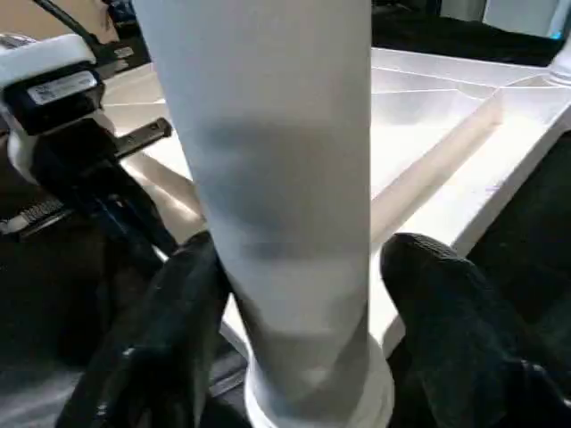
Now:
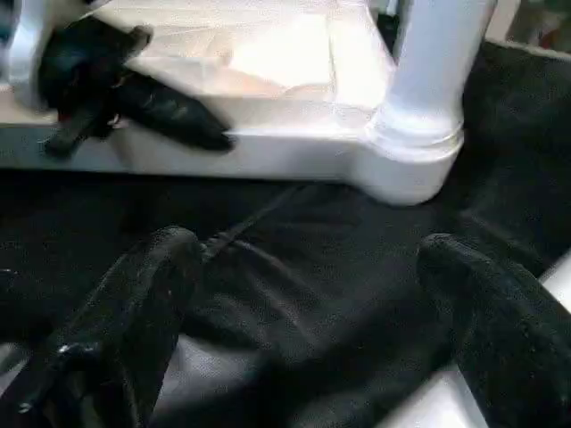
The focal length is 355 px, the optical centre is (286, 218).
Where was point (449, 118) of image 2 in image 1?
out of view
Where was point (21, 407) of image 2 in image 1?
on the gripper
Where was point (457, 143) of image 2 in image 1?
out of view
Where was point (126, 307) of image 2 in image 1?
on the gripper
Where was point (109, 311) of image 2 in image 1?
on the gripper
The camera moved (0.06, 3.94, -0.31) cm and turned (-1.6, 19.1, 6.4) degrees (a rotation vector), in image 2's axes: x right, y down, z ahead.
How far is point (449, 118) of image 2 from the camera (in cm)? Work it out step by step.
Same point in image 1: out of view, so can't triangulate
Depth by eye ≈ 20.9 cm
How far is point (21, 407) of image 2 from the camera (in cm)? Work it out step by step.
Same point in image 1: it moves with the camera, so can't triangulate
Depth by eye ≈ 5.0 cm
